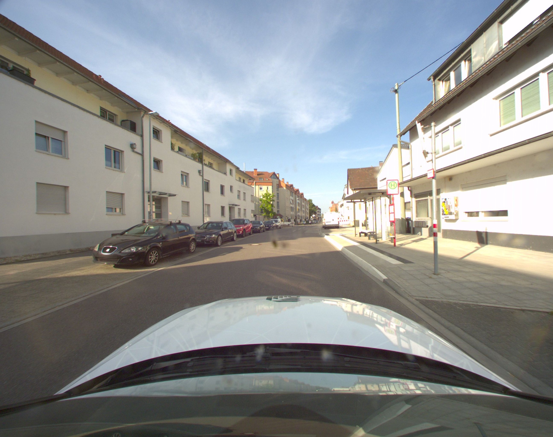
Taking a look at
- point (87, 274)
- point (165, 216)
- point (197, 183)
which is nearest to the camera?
point (87, 274)

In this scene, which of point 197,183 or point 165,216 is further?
point 197,183

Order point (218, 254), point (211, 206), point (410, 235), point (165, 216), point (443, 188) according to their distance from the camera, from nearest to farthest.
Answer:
1. point (218, 254)
2. point (443, 188)
3. point (410, 235)
4. point (165, 216)
5. point (211, 206)

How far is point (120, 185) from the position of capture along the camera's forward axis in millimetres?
13142

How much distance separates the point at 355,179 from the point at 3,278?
118 ft

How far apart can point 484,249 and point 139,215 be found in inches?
726

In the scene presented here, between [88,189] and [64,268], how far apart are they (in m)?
6.81

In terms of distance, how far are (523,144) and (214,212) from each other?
2409 centimetres

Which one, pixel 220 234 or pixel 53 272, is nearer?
pixel 53 272

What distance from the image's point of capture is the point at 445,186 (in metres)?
10.2

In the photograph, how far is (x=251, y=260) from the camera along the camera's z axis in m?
7.56

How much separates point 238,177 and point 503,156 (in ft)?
107

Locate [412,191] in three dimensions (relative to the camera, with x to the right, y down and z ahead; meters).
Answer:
(8.18, -1.56, 12.85)

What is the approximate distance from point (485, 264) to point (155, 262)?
9744 mm

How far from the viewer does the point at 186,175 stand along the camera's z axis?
2008cm

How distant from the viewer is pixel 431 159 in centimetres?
1114

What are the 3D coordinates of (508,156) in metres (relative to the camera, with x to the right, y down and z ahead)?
(7.50, -1.97, 6.82)

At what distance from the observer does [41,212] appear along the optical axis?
9507 mm

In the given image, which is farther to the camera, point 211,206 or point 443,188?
point 211,206

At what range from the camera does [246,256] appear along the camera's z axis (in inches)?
331

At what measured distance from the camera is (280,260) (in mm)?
7377

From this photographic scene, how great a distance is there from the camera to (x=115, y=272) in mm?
6097

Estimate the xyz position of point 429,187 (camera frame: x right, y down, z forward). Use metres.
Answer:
(8.16, -1.60, 11.32)
